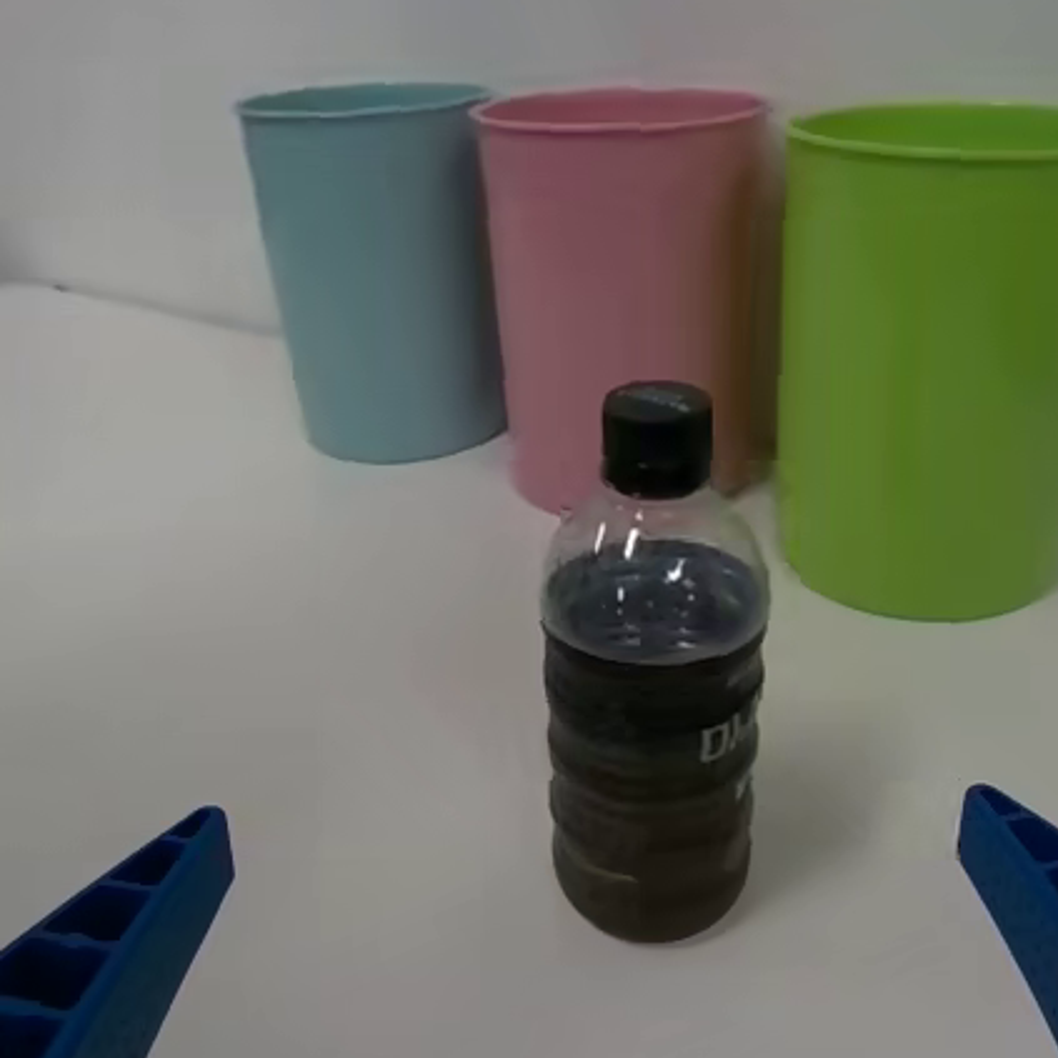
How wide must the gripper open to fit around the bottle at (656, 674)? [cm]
~6 cm
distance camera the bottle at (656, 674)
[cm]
~27 cm
